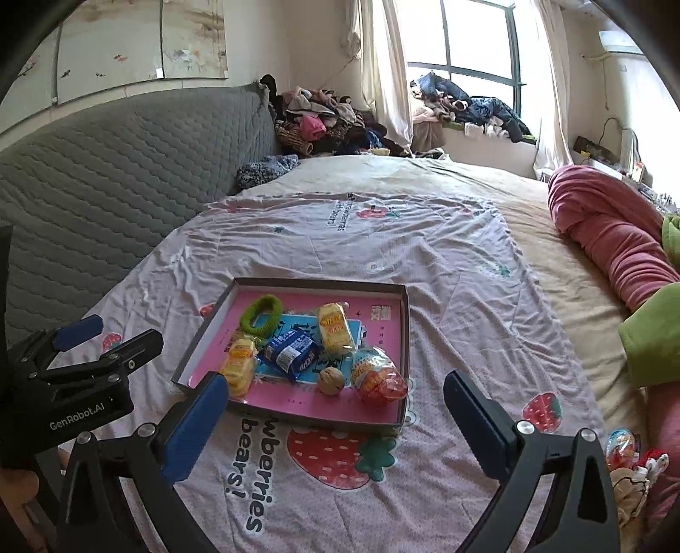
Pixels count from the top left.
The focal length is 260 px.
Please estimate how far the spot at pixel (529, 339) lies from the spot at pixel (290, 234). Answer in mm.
Around 548 mm.
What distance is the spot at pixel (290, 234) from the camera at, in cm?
Around 60.9 cm.
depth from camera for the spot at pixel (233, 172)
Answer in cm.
Around 108.6 cm.
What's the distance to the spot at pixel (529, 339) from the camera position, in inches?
Around 12.8 in.
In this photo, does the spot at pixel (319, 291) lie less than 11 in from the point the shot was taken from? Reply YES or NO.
NO.
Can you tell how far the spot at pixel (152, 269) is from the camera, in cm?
Around 55.9 cm.
